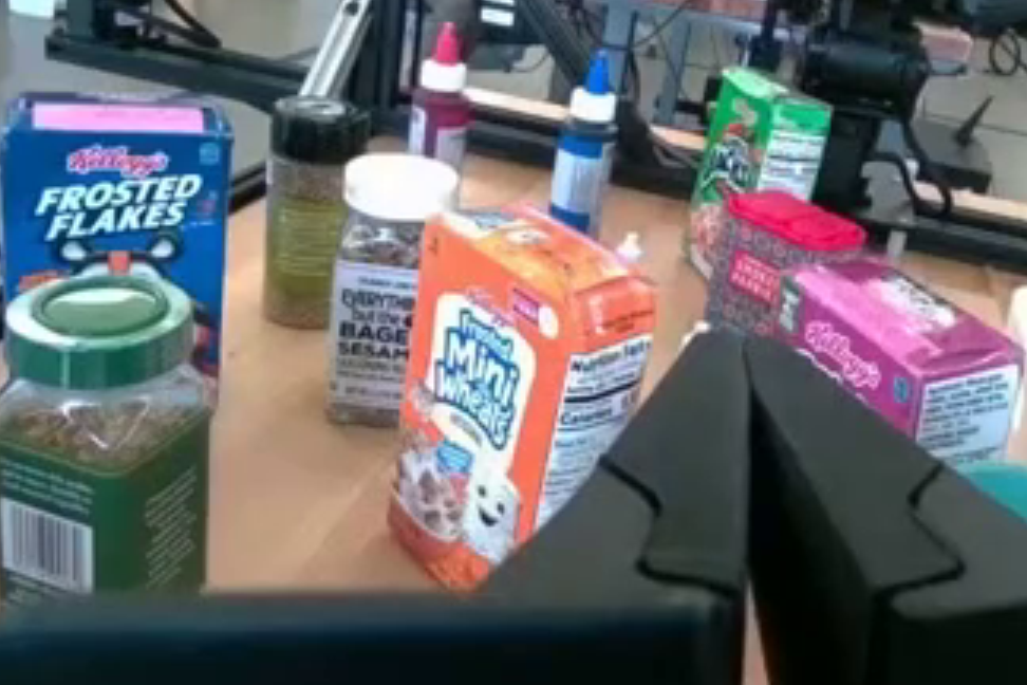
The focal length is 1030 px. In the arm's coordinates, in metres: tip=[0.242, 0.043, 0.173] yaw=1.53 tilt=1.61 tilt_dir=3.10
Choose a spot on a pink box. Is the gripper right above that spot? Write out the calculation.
Pink box: pixel (923, 359)
Where the gripper would land: below the picture
Gap right in the picture ≈ 0.079 m
Gap up in the picture ≈ 0.164 m
Picture right, in the arm's axes = (cos(yaw), sin(yaw)) = (cos(1.53), sin(1.53)) = (0.041, 0.999)
Picture up, in the arm's axes = (-sin(yaw), cos(yaw)) = (-0.999, 0.041)
Move = gap right × picture right + gap up × picture up = 0.079 × (0.041, 0.999) + 0.164 × (-0.999, 0.041) = (-0.161, 0.086) m
New position = tip + move = (0.242, 0.043) + (-0.161, 0.086) = (0.081, 0.129) m
Length of the move = √((-0.161)² + 0.086²) = 0.183 m
Lined up (within 0.02 m)? 0.183 ≥ 0.02, so no
